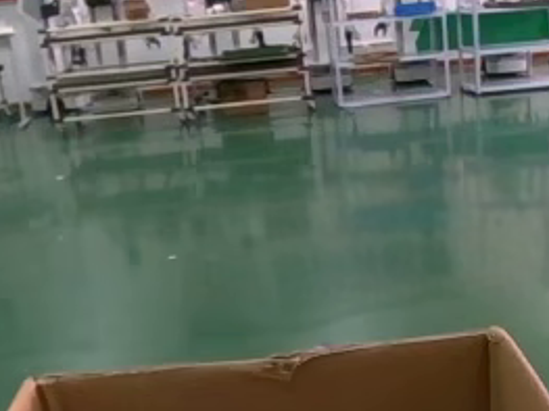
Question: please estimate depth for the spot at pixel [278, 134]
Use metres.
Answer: 5.64

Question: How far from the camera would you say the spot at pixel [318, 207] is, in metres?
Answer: 3.93

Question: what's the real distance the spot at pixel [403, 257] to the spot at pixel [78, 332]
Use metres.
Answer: 1.25

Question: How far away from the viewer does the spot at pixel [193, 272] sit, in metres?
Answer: 3.27

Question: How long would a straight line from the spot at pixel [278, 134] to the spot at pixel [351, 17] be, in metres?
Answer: 1.46

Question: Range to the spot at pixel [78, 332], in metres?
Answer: 2.81

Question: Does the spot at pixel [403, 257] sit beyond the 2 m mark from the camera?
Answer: yes

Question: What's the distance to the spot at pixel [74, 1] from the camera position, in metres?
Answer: 6.75

